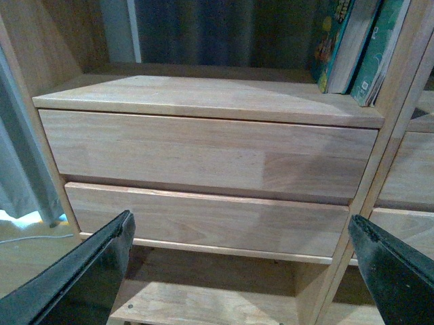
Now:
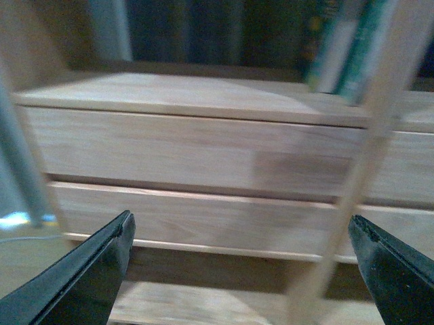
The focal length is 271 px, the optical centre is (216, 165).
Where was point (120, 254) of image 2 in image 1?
on the gripper
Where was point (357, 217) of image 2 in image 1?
on the gripper
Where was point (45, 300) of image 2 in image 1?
on the gripper
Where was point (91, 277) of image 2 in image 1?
on the gripper
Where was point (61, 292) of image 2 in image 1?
on the gripper
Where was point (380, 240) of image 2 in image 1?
on the gripper
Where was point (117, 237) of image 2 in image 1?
on the gripper
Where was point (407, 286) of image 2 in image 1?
on the gripper
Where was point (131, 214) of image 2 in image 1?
on the gripper
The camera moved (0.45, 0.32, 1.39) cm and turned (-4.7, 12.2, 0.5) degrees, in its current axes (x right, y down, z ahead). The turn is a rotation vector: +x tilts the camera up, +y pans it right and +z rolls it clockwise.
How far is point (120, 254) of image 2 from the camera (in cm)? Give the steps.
Same point in image 1: it moves with the camera, so can't triangulate
Depth ≈ 8.9 cm
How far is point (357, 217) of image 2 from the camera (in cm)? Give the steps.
Same point in image 1: it moves with the camera, so can't triangulate
Depth ≈ 9.9 cm
